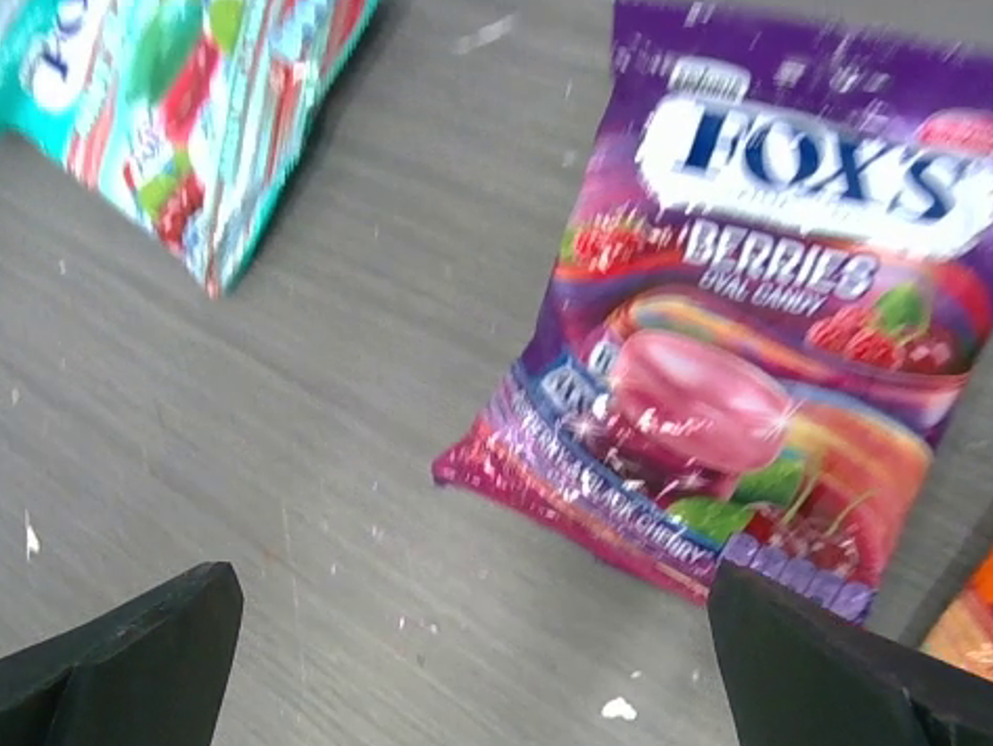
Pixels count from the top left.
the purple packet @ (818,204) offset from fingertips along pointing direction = 12 cm
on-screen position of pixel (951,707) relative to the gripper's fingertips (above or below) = below
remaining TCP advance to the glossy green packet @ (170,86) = 25 cm
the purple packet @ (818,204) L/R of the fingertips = right
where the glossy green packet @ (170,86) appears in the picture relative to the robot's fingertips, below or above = above
